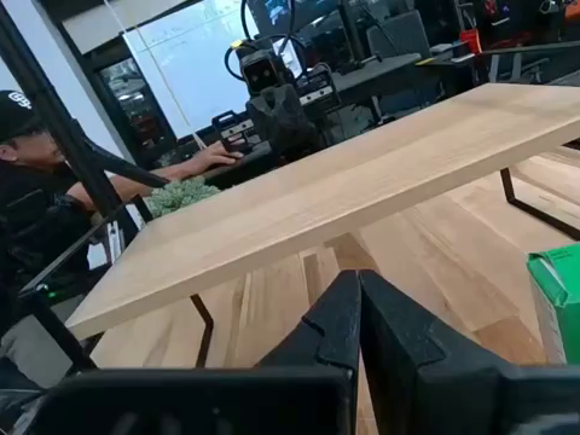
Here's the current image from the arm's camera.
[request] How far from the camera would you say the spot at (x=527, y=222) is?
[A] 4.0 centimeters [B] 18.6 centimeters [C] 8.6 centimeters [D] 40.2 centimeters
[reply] D
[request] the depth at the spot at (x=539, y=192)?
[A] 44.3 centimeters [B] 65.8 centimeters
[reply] A
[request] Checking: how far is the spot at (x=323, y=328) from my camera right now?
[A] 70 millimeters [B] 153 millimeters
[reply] A
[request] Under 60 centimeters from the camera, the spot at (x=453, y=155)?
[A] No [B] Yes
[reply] B
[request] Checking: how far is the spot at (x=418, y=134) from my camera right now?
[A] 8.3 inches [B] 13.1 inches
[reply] B
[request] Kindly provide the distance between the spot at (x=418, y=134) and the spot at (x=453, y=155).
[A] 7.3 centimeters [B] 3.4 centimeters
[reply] A
